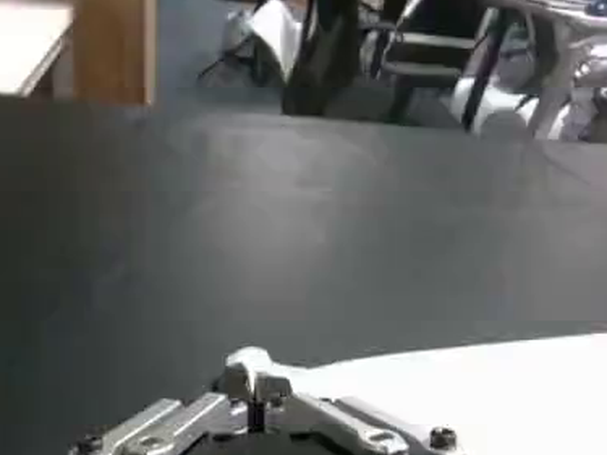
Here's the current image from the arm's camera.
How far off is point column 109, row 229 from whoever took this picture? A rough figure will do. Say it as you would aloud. Thirty-two centimetres
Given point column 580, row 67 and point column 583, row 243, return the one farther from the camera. Point column 580, row 67
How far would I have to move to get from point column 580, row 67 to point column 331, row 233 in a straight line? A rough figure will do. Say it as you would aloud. One hundred eighty-eight centimetres
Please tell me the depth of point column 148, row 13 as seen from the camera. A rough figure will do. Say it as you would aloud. Eighty-seven centimetres
